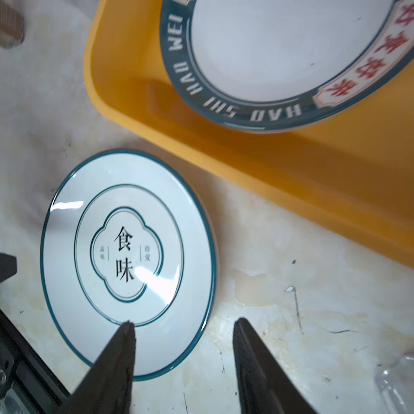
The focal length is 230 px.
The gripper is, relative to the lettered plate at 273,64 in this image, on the left.
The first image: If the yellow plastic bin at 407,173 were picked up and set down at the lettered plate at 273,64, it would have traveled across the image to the left.
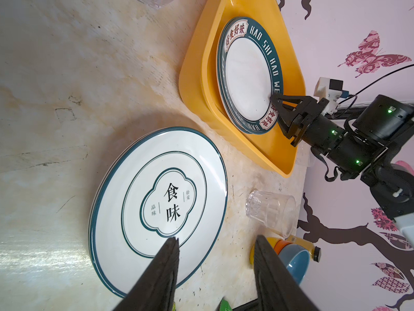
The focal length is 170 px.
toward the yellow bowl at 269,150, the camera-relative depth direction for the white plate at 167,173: farther
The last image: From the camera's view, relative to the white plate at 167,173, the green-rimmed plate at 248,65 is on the right.
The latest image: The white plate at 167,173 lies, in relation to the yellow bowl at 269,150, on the left side of it in the image.
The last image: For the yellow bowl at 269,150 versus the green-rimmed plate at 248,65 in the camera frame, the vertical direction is down.
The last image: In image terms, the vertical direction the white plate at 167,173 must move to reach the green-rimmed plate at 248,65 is up.
